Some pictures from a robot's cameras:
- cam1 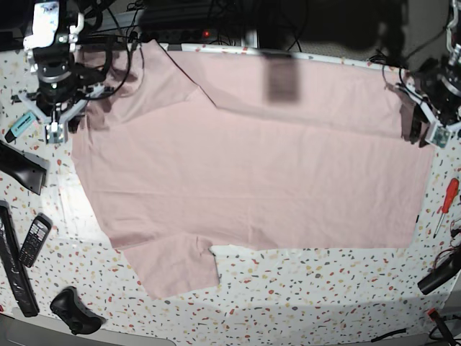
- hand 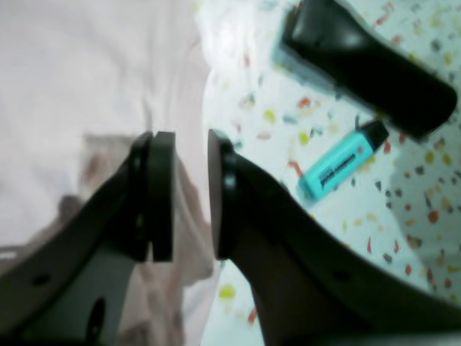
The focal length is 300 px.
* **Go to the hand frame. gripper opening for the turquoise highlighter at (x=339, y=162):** 3 centimeters
